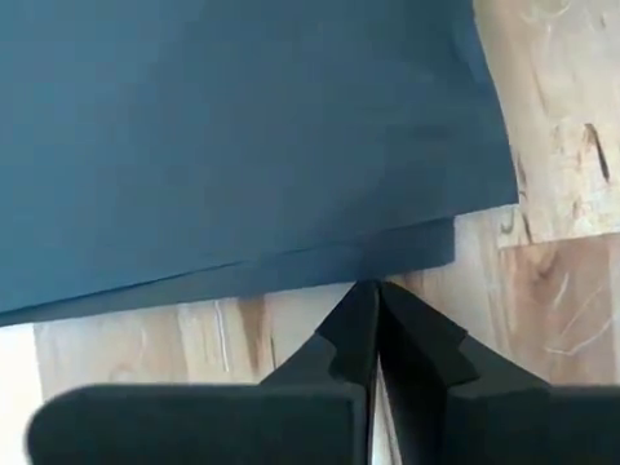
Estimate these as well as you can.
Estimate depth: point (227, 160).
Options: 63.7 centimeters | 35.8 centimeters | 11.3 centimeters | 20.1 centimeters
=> 11.3 centimeters
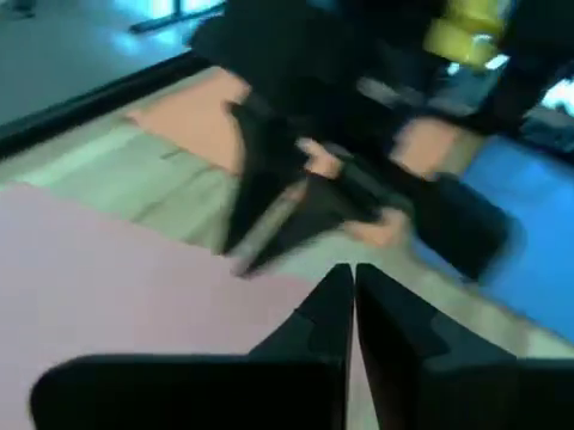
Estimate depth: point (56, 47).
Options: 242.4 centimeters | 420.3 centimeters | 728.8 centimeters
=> 242.4 centimeters
